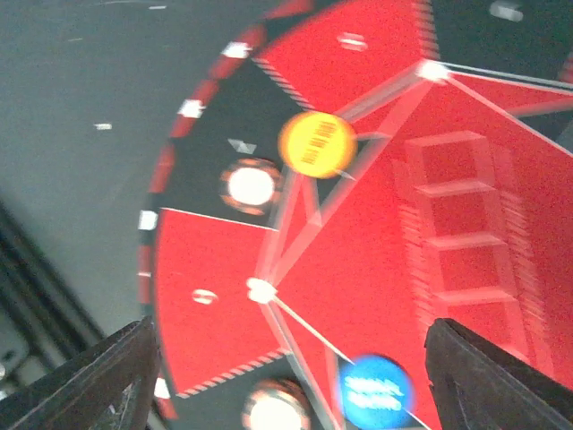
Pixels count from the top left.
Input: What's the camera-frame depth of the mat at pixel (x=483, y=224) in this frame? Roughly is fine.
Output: 24cm
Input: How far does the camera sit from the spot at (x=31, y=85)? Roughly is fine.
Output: 31cm
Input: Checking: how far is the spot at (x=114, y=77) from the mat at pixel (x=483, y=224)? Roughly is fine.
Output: 31cm
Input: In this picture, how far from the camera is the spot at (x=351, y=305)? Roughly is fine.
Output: 24cm
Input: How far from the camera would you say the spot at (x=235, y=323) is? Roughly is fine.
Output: 26cm
